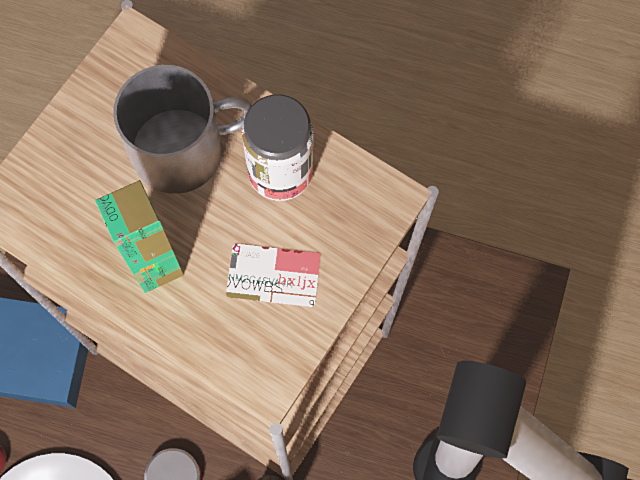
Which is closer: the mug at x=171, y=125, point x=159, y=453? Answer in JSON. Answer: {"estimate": "mug at x=171, y=125"}
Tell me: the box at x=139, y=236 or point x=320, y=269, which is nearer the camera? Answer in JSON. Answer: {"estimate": "box at x=139, y=236"}
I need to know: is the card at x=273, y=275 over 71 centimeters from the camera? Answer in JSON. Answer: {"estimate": true}
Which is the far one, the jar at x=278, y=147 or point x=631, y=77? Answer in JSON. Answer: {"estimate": "point x=631, y=77"}
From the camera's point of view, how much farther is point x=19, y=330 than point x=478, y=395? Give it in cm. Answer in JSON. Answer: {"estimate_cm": 59.7}
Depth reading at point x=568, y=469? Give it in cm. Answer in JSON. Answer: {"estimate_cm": 118.5}
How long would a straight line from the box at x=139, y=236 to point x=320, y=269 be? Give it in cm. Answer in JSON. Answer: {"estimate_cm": 22.1}
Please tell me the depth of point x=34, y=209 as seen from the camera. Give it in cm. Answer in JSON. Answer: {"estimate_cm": 105.8}
